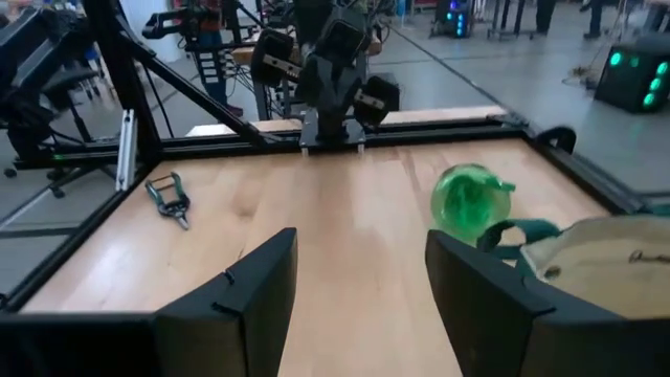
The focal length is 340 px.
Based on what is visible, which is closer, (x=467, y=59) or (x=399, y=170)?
(x=399, y=170)

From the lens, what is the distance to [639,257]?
8.59 inches

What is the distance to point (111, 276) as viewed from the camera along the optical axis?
398 millimetres

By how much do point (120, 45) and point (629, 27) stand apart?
543.4cm

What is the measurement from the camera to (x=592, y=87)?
333.4 cm

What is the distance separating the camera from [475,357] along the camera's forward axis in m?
0.077

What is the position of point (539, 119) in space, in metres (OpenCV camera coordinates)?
(1.739, -0.564, 2.837)

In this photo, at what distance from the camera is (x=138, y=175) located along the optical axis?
2.000 ft

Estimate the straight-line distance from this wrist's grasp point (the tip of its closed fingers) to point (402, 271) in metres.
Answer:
0.284

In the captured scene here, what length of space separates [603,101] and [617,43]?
0.486m

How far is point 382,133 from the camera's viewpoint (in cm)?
67.1

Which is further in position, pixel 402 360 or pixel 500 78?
pixel 500 78

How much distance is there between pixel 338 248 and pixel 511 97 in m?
3.534

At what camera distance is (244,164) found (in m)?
0.625

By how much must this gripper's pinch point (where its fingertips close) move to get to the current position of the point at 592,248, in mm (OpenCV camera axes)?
(153, 21, 104)

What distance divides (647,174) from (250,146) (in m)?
2.495

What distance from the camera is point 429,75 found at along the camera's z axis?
4.077 metres

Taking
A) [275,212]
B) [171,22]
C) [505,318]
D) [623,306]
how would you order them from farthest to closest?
1. [171,22]
2. [275,212]
3. [623,306]
4. [505,318]

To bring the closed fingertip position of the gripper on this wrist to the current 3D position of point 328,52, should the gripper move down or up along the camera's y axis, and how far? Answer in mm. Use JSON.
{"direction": "up", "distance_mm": 180}

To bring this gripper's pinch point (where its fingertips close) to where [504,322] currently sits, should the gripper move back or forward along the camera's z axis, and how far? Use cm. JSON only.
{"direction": "back", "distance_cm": 4.3}

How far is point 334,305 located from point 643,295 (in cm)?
24.3

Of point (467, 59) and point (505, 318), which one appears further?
point (467, 59)

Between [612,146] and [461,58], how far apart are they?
2851mm

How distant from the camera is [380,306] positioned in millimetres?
337

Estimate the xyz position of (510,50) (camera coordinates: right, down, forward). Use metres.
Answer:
(2.549, -1.958, 4.846)

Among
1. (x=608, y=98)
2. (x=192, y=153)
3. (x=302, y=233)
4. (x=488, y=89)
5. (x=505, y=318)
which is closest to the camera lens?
(x=505, y=318)

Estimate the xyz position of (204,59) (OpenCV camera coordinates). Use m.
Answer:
(-0.705, -0.699, 1.848)
